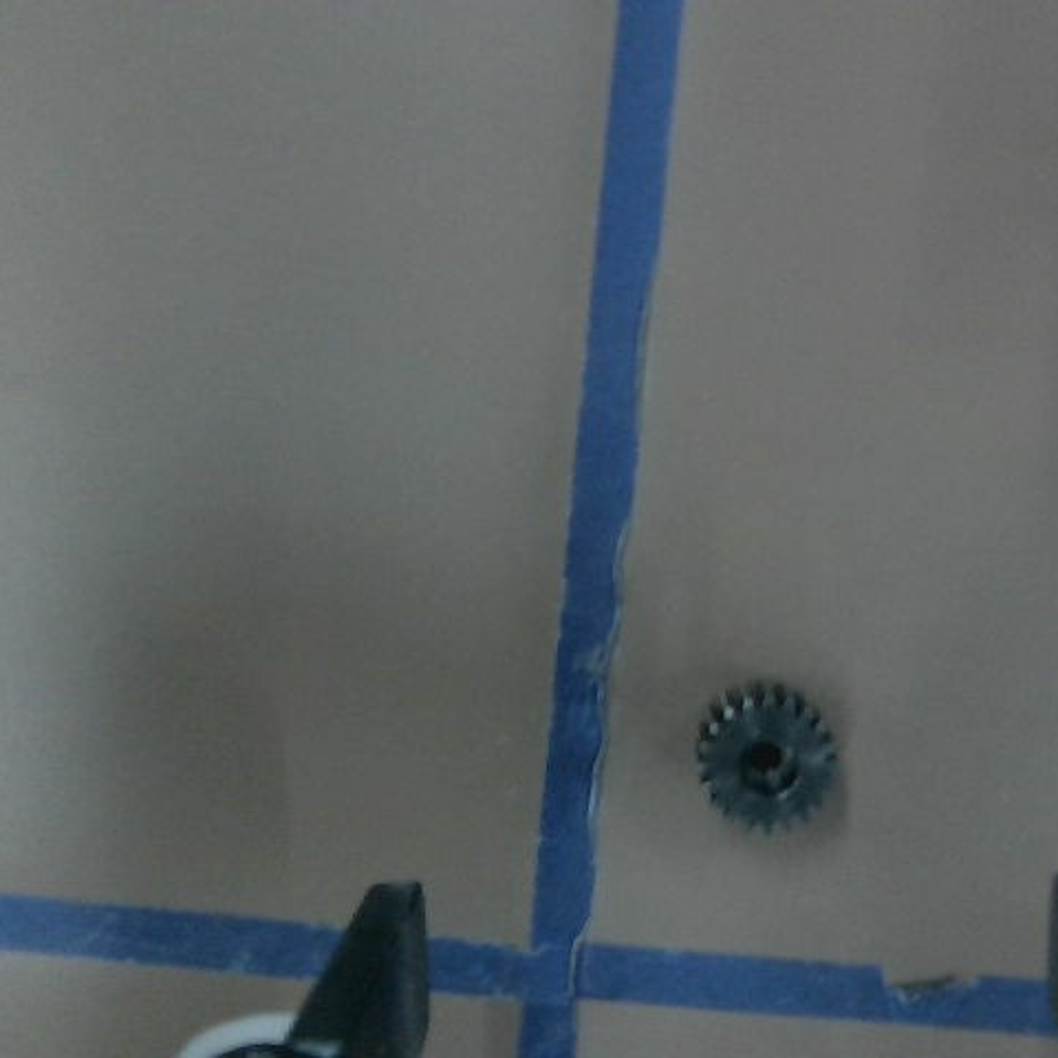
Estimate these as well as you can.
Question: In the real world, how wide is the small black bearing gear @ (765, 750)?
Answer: around 22 mm

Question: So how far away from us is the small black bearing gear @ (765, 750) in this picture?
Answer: around 165 mm

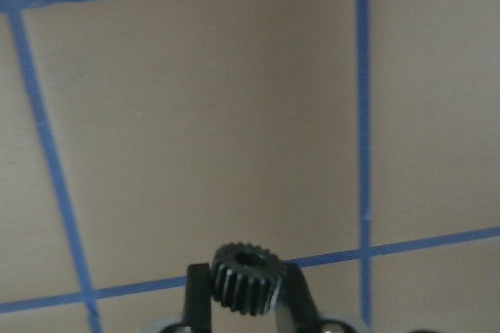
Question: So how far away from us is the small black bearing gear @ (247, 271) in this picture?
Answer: around 139 mm

